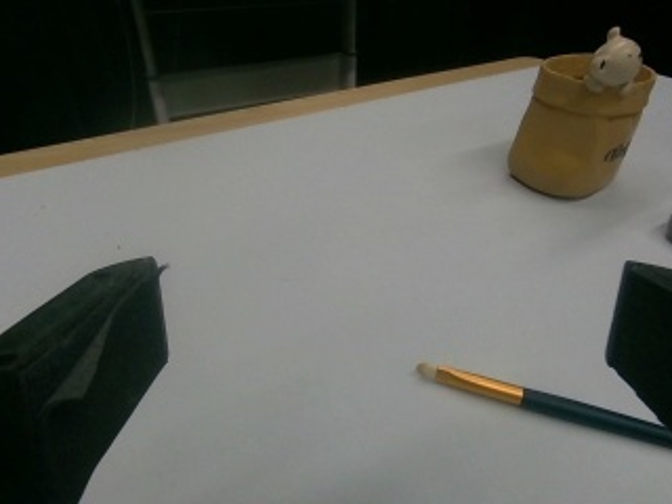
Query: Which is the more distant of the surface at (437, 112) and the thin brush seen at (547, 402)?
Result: It would be the surface at (437, 112).
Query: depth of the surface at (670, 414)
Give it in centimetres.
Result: Close to 7.7 centimetres.
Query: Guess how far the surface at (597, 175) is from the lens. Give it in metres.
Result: 0.305 metres.
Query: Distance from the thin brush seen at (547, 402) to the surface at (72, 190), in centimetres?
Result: Around 32.6 centimetres.
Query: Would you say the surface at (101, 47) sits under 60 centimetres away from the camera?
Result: no
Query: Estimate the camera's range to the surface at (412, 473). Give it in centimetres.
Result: Approximately 16.5 centimetres.
